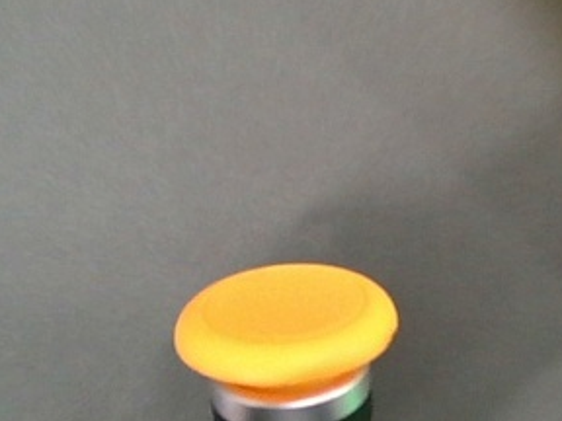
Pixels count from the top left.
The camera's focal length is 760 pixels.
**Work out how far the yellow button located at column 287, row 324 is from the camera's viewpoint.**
13.3 cm

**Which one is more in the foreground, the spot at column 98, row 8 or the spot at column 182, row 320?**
the spot at column 182, row 320

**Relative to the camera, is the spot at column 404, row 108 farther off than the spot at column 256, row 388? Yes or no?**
yes

